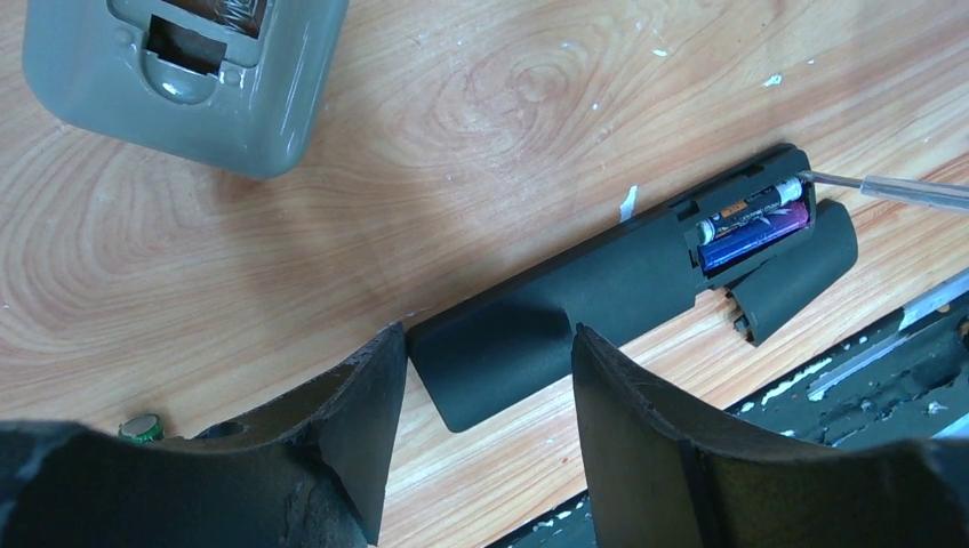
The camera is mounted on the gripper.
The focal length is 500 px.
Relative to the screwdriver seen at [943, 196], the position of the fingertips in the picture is lower.
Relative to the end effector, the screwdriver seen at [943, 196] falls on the right.
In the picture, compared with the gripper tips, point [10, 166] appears higher.
